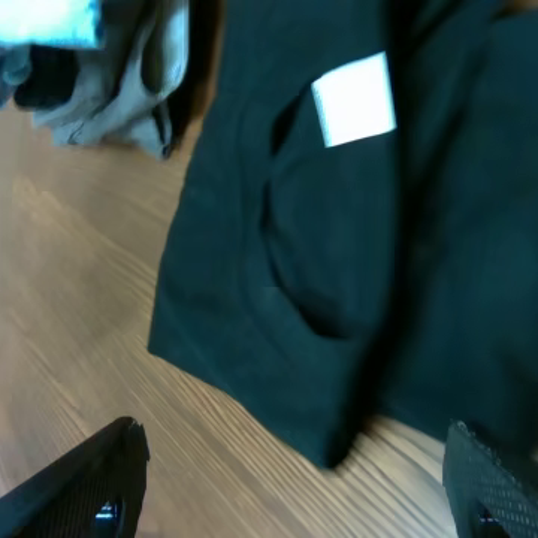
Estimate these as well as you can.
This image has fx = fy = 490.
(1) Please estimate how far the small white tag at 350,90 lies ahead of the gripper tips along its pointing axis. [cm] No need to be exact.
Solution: 13 cm or so.
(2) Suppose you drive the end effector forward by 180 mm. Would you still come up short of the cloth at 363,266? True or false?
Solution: False.
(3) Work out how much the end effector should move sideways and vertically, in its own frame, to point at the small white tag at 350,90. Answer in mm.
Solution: It's 21 mm to the right and 56 mm up.
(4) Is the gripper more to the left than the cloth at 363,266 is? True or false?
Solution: True.
